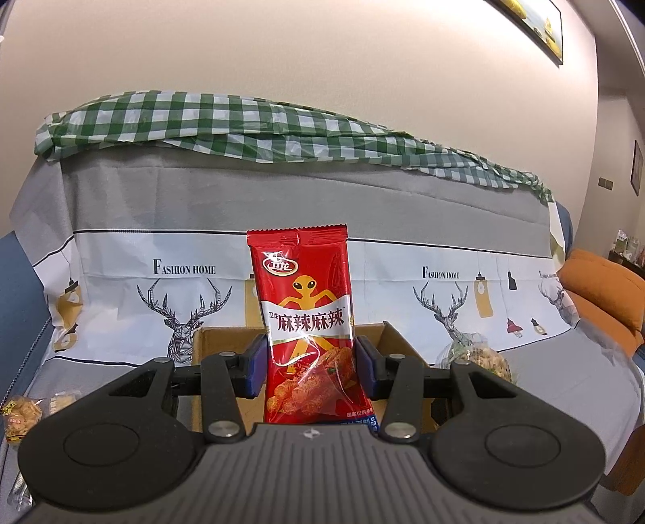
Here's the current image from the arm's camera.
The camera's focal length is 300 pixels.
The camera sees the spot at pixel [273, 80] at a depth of 632 millimeters.
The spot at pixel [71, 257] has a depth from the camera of 408 millimeters.
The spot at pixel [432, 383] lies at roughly 88 millimeters from the camera.
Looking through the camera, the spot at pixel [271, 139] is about 555 millimeters away.
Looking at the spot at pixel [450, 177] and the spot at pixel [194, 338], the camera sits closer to the spot at pixel [194, 338].
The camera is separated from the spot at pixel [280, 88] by 643 millimeters.
